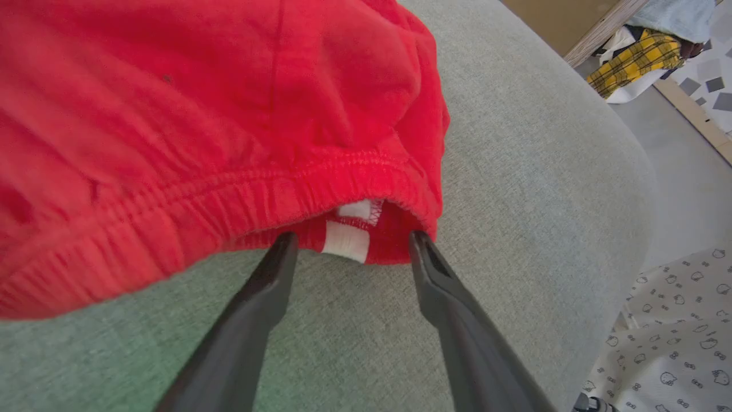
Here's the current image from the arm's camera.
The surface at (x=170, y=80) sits 9.4 cm from the camera.
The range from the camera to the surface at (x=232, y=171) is 9.2 cm.
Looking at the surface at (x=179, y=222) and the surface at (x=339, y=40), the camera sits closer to the surface at (x=179, y=222).
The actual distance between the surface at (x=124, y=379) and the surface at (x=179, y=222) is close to 5.0 cm.
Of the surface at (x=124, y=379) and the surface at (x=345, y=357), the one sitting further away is the surface at (x=345, y=357).
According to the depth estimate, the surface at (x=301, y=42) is 9.9 cm from the camera.
